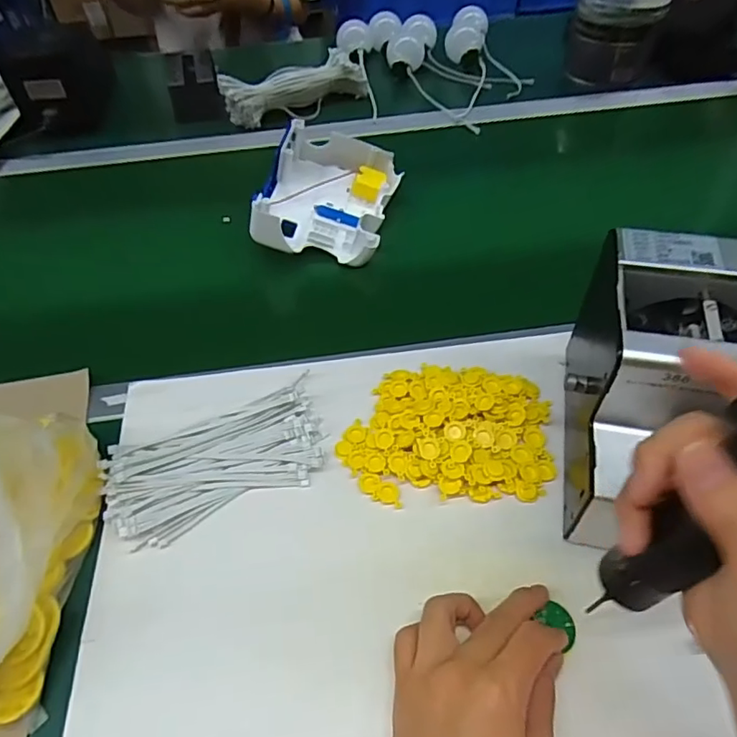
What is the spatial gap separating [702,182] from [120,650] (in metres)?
1.113

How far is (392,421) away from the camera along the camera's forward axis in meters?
0.453

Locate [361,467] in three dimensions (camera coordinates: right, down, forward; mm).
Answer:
(-5, 79, 436)

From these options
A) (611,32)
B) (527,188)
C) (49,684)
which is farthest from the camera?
(527,188)

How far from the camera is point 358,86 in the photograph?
0.821 metres

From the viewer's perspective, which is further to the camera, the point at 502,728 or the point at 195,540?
the point at 195,540

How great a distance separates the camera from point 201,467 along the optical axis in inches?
17.13

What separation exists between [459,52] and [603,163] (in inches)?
12.11

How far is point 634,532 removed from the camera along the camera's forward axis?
256mm

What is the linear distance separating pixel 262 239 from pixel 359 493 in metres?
0.297

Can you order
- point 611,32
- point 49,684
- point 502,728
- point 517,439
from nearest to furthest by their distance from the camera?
1. point 502,728
2. point 49,684
3. point 517,439
4. point 611,32

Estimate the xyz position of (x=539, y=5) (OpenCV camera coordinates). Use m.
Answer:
(0.564, -1.197, 1.802)

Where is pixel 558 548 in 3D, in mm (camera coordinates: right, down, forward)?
(136, 128, 391)

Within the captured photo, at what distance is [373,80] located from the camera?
933 mm

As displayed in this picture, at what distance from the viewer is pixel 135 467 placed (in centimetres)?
42.5

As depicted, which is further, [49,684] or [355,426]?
[355,426]

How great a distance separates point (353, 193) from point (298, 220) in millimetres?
88

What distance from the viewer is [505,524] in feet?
1.334

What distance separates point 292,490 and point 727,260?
1.138ft

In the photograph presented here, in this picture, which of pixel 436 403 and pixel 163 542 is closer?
pixel 163 542

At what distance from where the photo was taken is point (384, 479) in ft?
1.398

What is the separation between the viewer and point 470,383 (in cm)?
46.9

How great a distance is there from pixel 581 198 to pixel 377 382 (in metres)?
0.685
